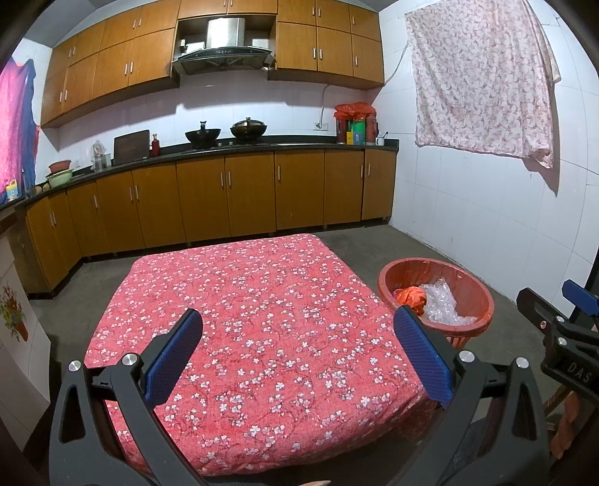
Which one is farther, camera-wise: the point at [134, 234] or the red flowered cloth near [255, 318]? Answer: the point at [134, 234]
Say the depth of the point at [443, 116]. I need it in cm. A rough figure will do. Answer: ~131 centimetres
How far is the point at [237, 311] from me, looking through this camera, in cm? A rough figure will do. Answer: ~37 centimetres
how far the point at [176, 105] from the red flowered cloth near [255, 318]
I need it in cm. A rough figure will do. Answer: ~226 centimetres
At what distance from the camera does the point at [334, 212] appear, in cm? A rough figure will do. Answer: ~201 centimetres
